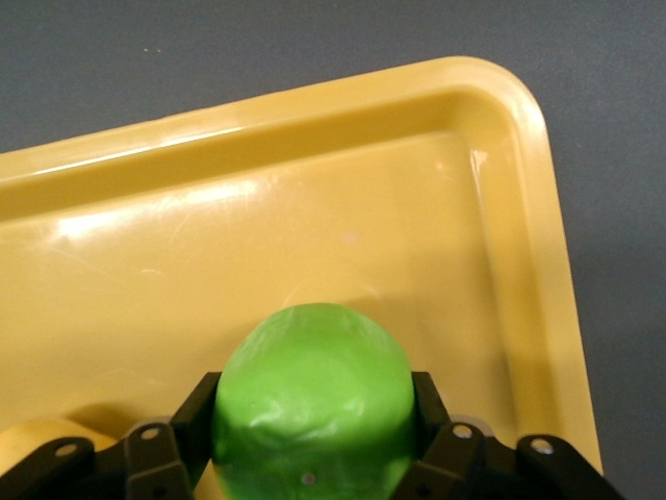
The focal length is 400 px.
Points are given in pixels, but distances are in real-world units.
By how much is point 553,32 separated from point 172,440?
23.1 cm

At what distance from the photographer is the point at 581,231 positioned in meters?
0.196

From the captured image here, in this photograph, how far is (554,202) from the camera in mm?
166

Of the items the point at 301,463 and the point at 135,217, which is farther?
the point at 135,217

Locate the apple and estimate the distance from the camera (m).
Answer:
(313, 402), 0.121 m

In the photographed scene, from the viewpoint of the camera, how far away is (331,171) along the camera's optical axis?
0.649 ft

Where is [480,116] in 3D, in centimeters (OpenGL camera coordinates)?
(6.3, 5.9, -17.6)

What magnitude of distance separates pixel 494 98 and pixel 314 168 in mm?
86

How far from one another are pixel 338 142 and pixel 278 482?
0.140m

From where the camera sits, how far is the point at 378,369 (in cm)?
13.0

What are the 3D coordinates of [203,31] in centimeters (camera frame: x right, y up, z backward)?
(-6.5, 10.9, -19.7)

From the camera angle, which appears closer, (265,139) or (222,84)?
(265,139)

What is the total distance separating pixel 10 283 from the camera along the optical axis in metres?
0.208

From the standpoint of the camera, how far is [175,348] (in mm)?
207

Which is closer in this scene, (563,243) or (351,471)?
(351,471)

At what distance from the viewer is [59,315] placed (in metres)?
0.208

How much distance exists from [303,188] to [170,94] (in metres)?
0.082

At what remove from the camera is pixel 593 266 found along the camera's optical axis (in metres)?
0.197
